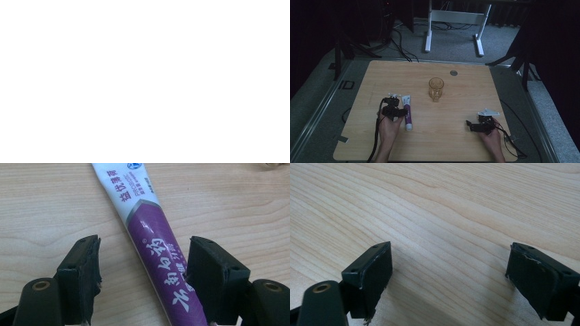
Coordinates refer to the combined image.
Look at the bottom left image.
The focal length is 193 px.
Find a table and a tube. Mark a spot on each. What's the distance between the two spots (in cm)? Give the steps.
Table: pixel (3, 195), depth ~ 16.5 cm
Tube: pixel (156, 248), depth ~ 14.0 cm
Gap across the image ~ 13.5 cm
Depth gap = 16.5 - 14.0 = 2.5 cm
Distance = sqrt(gap across the image**2 + depth gap**2) = sqrt(13.5**2 + 2.5**2) = 13.7 cm
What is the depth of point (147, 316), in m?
0.150
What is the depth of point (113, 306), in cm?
15.0
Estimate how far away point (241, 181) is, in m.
0.197
